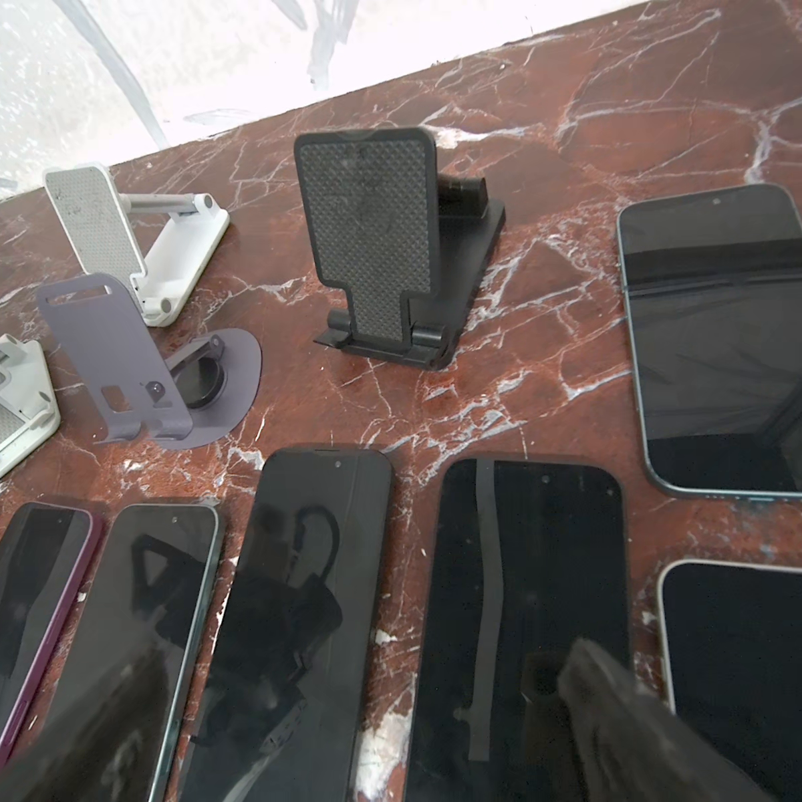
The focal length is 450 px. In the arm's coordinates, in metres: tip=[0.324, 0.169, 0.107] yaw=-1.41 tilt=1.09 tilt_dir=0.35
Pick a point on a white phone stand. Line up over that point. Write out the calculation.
White phone stand: at (160, 277)
Going straight down, the gripper lands at: (440, 688)
Gap right in the picture ≈ -0.186 m
Gap up in the picture ≈ 0.262 m
Picture right, in the arm's axes = (cos(yaw), sin(yaw)) = (cos(-1.41), sin(-1.41)) = (0.160, -0.987)
Picture up, in the arm's axes = (-sin(yaw), cos(yaw)) = (0.987, 0.160)
Move = gap right × picture right + gap up × picture up = -0.186 × (0.160, -0.987) + 0.262 × (0.987, 0.160) = (0.229, 0.226) m
New position = tip + move = (0.324, 0.169) + (0.229, 0.226) = (0.553, 0.395) m
Length of the move = √(0.229² + 0.226²) = 0.322 m
Lined up before the move (within 0.02 m)? 0.322 ≥ 0.02, so no
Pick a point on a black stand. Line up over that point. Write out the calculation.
Black stand: at (405, 226)
Going straight down, the gripper lands at: (440, 688)
Gap right in the picture ≈ 0.016 m, ignoring height (the point only appears left of the landing spot because of the viewpoint)
Gap up in the picture ≈ 0.156 m
Picture right, in the arm's axes = (cos(yaw), sin(yaw)) = (cos(-1.41), sin(-1.41)) = (0.160, -0.987)
Picture up, in the arm's axes = (-sin(yaw), cos(yaw)) = (0.987, 0.160)
Move = gap right × picture right + gap up × picture up = 0.016 × (0.160, -0.987) + 0.156 × (0.987, 0.160) = (0.157, 0.009) m
New position = tip + move = (0.324, 0.169) + (0.157, 0.009) = (0.481, 0.178) m
Length of the move = √(0.157² + 0.009²) = 0.157 m
Lined up before the move (within 0.02 m)? 0.157 ≥ 0.02, so no
